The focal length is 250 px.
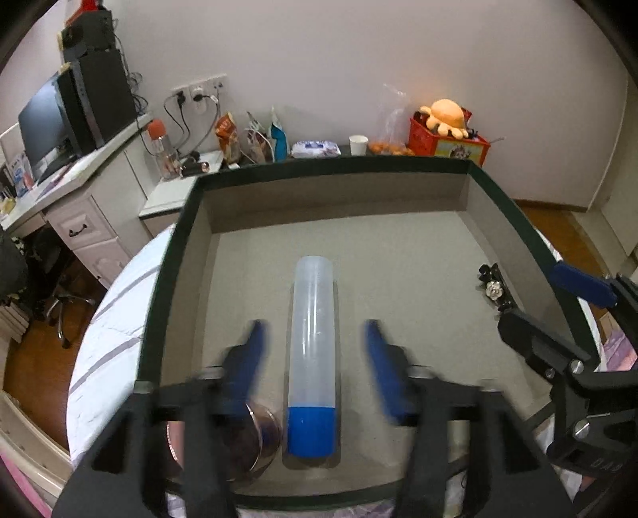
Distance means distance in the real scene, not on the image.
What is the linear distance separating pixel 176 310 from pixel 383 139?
3.428 ft

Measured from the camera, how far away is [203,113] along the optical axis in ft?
2.68

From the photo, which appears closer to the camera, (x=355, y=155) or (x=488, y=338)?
(x=488, y=338)

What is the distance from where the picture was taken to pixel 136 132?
2.228ft

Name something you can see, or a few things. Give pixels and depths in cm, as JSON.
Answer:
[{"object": "blue cap", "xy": [312, 432], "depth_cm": 10.1}, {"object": "grey tray", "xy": [398, 279], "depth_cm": 18.4}]

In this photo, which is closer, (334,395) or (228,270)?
(334,395)

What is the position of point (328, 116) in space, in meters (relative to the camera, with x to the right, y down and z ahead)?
(0.065, -0.611, 0.906)

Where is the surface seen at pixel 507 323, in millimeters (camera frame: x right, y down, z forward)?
(89, 28, 84)

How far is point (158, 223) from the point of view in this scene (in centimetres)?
78.3

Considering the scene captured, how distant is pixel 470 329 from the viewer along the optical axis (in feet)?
0.50

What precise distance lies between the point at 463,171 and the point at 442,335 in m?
0.18

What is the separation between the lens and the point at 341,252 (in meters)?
0.20

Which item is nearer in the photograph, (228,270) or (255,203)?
(228,270)

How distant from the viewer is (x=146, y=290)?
188 millimetres

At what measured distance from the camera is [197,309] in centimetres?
16.8

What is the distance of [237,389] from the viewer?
7.1 centimetres

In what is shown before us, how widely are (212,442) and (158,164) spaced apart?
3.541ft

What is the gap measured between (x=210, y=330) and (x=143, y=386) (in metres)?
0.10
